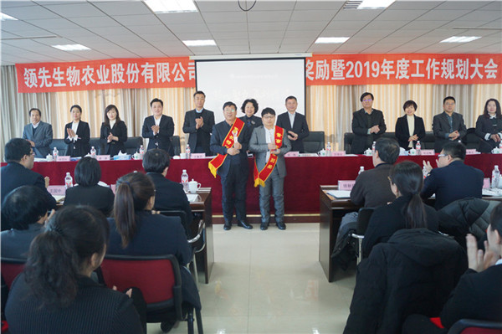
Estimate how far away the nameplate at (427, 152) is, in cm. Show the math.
Edges: (420, 153), (434, 152)
True size ≈ 22.2 cm
Size in the image = √((434 − 420)² + (153 − 152)²) = 14 px
Focal length ≈ 380 px
Depth = focal length × true size ÷ size in the image = 380 × 22.2 ÷ 14 = 602.6 cm
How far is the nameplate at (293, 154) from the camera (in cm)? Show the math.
Edges: (285, 154), (299, 154)
True size ≈ 22.9 cm
Size in the image = 299 − 285 = 14 px
Depth = focal length × true size ÷ size in the image = 380 × 22.9 ÷ 14 = 621.6 cm
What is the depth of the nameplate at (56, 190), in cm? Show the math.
Edges: (47, 189), (65, 189)
True size ≈ 19.0 cm
Size in the image = 65 − 47 = 18 px
Depth = focal length × true size ÷ size in the image = 380 × 19.0 ÷ 18 = 401.1 cm
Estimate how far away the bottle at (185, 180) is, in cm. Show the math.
Edges: (185, 169), (185, 192)
True size ≈ 24.0 cm
Size in the image = 192 − 169 = 23 px
Depth = focal length × true size ÷ size in the image = 380 × 24.0 ÷ 23 = 396.5 cm
